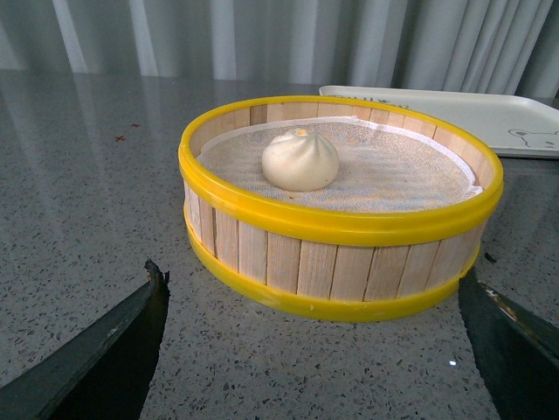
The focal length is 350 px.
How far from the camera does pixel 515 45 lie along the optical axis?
655 millimetres

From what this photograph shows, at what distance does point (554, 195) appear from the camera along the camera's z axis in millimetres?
341

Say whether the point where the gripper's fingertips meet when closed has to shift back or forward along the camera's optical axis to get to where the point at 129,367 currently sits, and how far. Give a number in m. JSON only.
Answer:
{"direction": "back", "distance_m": 0.023}

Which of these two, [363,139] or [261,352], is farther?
[363,139]

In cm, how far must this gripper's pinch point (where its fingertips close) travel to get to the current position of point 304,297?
8.9

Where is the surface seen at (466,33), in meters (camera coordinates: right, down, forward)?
(0.351, -0.339, 0.645)

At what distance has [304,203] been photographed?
0.24 meters

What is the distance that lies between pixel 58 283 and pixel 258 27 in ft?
2.07

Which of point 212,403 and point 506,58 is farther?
point 506,58

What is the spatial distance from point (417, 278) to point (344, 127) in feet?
0.67

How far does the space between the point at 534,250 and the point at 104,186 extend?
356 mm

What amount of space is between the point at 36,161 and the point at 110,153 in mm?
69

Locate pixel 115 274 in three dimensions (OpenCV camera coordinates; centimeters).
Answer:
(-10.2, 3.7, 21.7)

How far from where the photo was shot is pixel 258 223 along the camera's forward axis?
0.17m

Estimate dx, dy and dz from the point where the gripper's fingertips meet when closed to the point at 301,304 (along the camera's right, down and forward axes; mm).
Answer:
(3, 27, 88)

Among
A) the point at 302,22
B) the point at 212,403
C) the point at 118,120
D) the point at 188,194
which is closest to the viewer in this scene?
the point at 212,403

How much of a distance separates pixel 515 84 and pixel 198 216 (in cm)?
76.6

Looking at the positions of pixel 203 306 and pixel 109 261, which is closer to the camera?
pixel 203 306

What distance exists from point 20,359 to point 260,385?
0.379 ft

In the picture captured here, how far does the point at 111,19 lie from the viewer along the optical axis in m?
0.67

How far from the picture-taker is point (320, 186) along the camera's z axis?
0.860 ft

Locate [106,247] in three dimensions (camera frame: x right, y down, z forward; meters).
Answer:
(-0.119, 0.022, 0.239)

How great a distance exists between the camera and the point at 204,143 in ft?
0.92

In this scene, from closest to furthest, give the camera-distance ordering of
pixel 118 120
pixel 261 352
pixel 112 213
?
1. pixel 261 352
2. pixel 112 213
3. pixel 118 120

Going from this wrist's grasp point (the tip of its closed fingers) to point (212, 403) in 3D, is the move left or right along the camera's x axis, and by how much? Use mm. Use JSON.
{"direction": "left", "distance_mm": 38}

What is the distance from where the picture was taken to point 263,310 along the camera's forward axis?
7.85 inches

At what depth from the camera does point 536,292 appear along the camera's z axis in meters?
0.22
